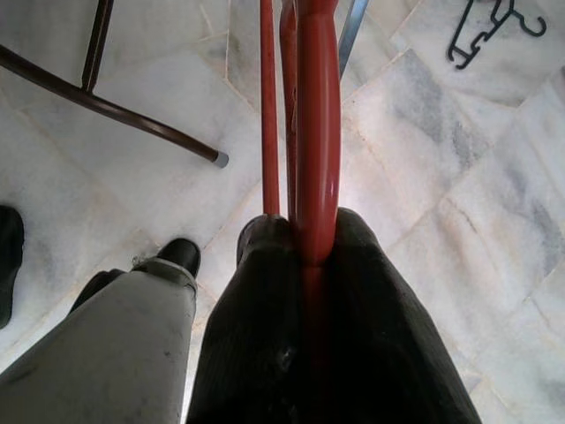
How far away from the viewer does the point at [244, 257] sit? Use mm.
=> Close to 72mm.
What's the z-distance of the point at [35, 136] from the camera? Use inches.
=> The point at [35, 136] sits about 23.2in away.
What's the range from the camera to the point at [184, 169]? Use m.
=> I'd estimate 0.628m.
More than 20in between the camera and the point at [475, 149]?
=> yes
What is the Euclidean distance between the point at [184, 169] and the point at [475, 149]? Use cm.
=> It's about 59.4cm.
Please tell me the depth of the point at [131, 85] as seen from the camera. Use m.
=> Close to 0.622m.
